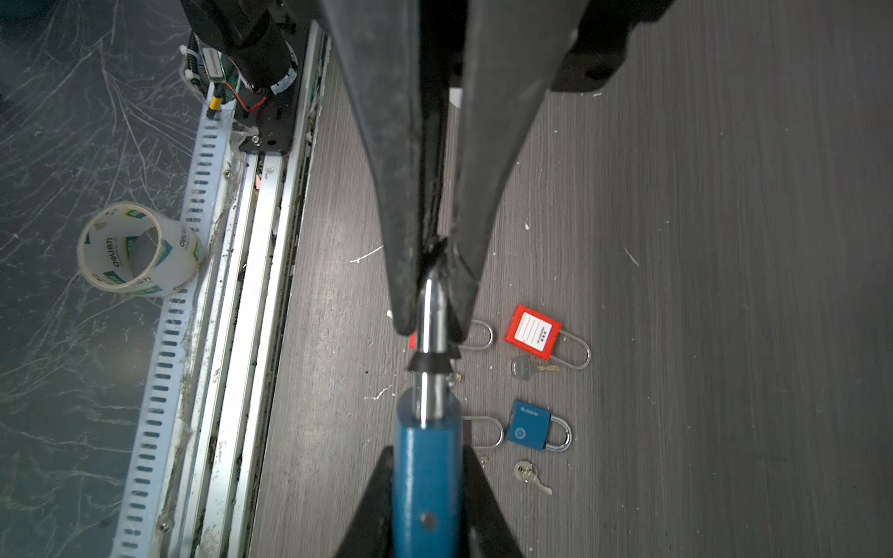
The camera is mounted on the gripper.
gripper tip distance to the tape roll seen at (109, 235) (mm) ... 424
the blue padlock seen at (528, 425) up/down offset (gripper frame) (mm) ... down 170
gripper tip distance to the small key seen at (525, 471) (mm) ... 274
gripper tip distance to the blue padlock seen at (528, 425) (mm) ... 250
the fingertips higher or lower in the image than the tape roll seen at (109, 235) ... lower
